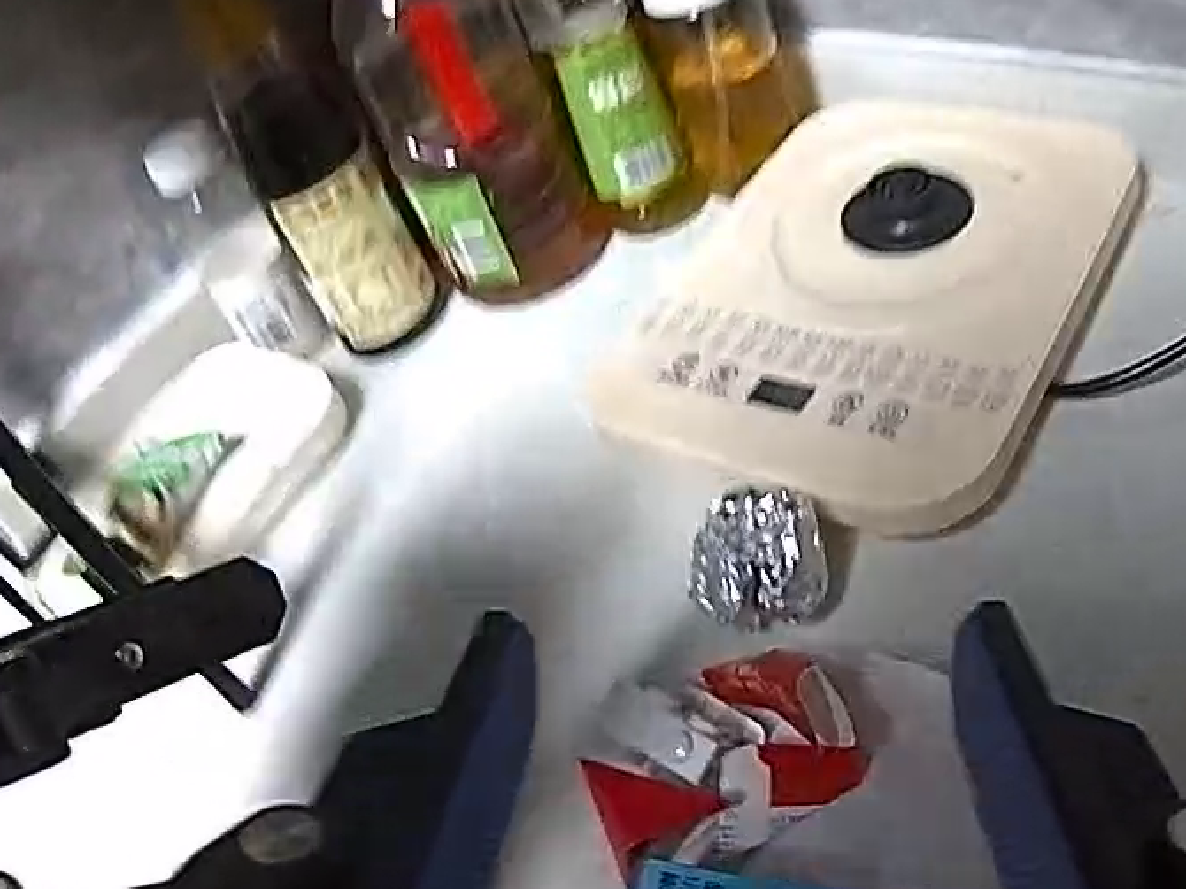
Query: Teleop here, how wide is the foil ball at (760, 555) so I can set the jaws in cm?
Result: The foil ball at (760, 555): about 4.4 cm.
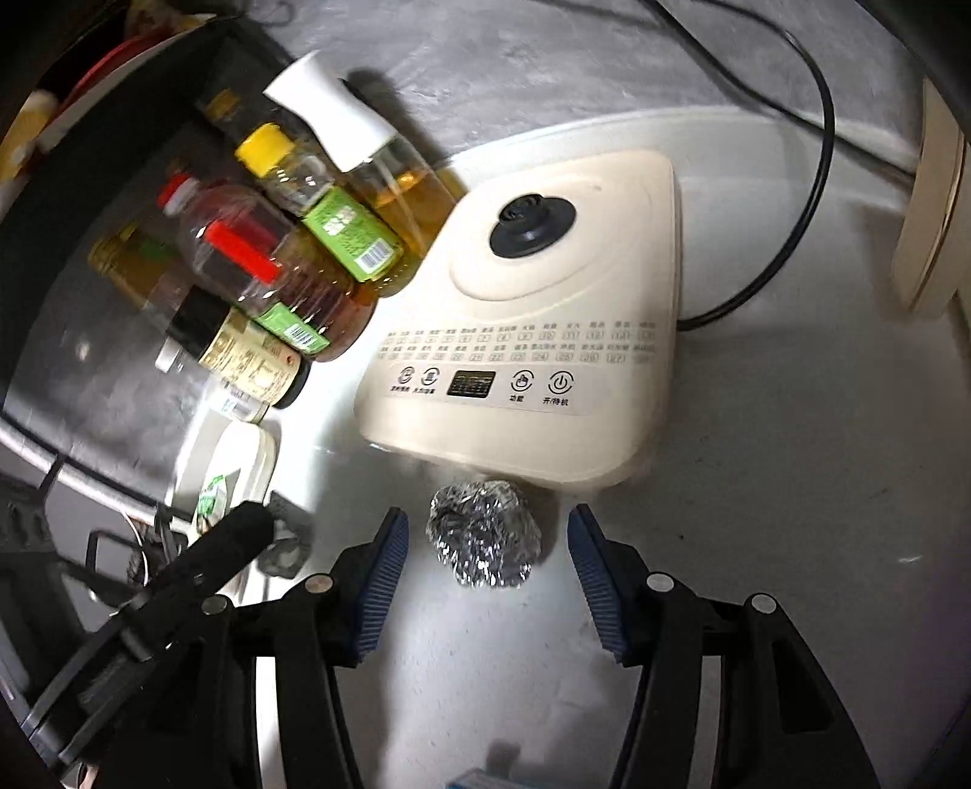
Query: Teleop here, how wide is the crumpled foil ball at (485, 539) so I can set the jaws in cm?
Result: The crumpled foil ball at (485, 539): about 4.3 cm.
